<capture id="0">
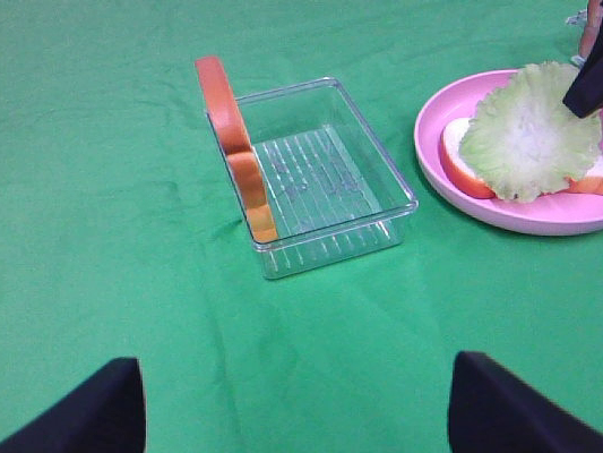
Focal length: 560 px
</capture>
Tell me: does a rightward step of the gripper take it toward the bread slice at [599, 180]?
yes
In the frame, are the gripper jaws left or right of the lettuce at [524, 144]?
left
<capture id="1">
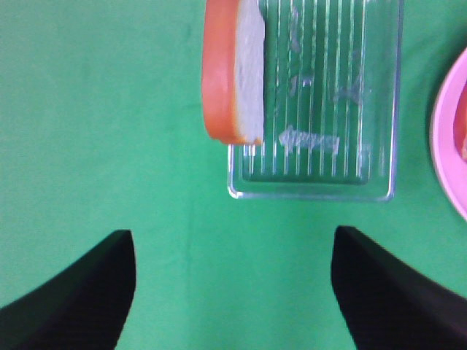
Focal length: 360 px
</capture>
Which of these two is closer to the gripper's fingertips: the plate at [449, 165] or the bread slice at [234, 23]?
the bread slice
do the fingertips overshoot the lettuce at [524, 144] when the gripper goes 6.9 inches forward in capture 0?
no
